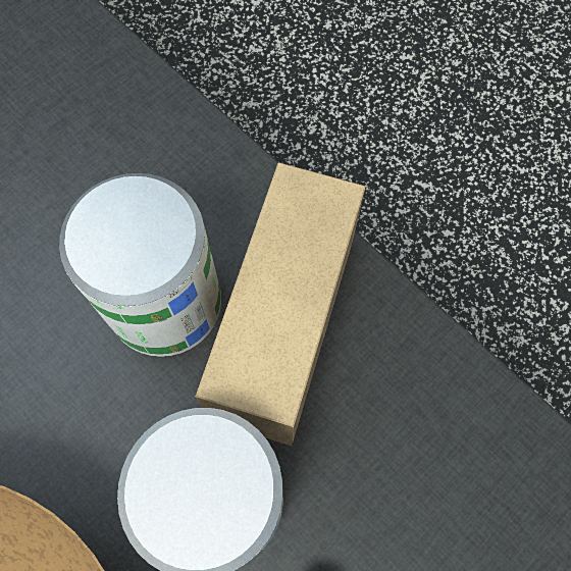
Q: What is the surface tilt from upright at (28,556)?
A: 45 degrees
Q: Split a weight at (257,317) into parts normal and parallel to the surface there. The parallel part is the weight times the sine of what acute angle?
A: 0 degrees
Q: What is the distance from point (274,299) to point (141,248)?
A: 0.075 m
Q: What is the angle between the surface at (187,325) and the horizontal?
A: 90 degrees
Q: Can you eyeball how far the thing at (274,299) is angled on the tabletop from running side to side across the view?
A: 73 degrees
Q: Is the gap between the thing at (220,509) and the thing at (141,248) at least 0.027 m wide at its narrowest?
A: yes
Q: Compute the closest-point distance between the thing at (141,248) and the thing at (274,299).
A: 0.016 m
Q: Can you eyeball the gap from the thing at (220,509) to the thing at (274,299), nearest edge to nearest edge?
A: 0.006 m
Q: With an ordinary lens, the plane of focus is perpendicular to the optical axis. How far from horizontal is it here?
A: 20 degrees
